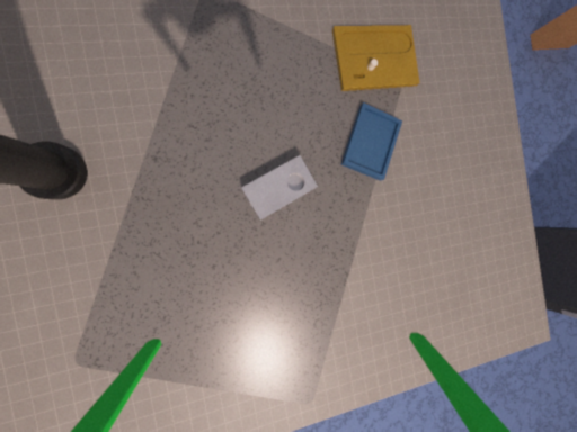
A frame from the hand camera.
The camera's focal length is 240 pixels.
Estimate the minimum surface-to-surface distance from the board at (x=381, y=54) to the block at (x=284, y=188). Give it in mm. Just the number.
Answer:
168
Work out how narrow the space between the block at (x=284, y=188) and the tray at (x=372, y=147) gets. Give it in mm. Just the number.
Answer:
74
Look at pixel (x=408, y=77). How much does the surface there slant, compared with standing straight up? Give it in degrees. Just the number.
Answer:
90
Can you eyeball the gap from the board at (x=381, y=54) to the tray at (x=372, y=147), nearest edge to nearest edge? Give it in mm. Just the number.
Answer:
32
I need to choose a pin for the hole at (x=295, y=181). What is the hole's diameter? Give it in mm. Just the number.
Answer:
33
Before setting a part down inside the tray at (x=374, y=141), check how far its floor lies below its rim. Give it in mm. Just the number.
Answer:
8
